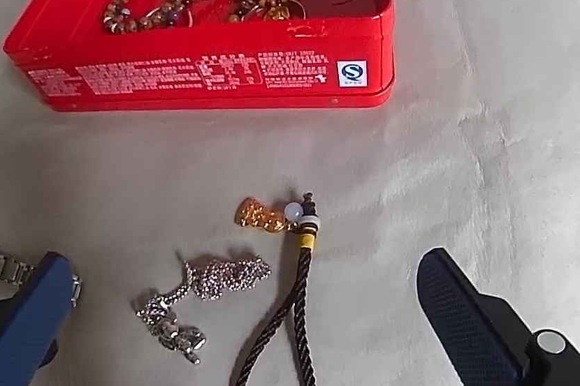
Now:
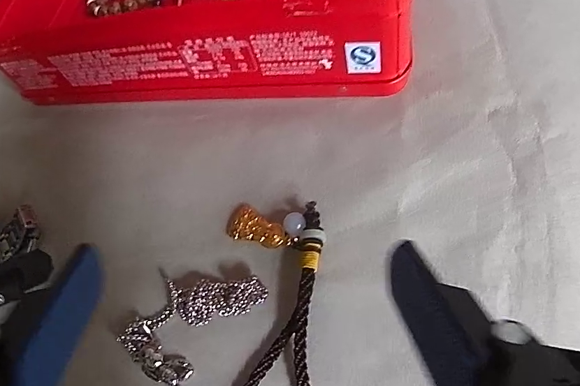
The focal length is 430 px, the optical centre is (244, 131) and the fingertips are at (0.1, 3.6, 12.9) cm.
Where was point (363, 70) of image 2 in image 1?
[352, 84]
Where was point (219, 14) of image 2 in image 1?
[226, 34]
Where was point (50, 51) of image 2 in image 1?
[78, 61]
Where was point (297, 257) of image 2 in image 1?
[296, 239]
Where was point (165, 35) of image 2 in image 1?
[180, 51]
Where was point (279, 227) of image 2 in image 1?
[280, 215]
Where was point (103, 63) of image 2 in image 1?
[126, 74]
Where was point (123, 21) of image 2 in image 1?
[139, 38]
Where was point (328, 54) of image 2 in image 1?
[322, 70]
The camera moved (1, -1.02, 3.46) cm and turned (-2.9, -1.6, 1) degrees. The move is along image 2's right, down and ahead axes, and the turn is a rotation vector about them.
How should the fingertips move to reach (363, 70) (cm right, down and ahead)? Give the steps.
In image 1: (352, 84)
Lens distortion: too large to triangulate
Estimated depth ≈ 19.0 cm
Right of the camera ≈ 5.5 cm
Down from the camera ≈ -2.8 cm
Offset = (right, down, depth) - fingertips = (5.5, -2.8, 19.0) - (0.1, 3.6, 12.9) = (5.4, -6.4, 6.1) cm
Between the fingers? no
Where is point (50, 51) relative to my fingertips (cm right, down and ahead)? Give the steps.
In image 1: (78, 61)
Lens distortion: too large to triangulate
Estimated depth ≈ 21.5 cm
Right of the camera ≈ -10.6 cm
Down from the camera ≈ -4.4 cm
Offset = (right, down, depth) - fingertips = (-10.6, -4.4, 21.5) - (0.1, 3.6, 12.9) = (-10.7, -8.0, 8.6) cm
Between the fingers? no
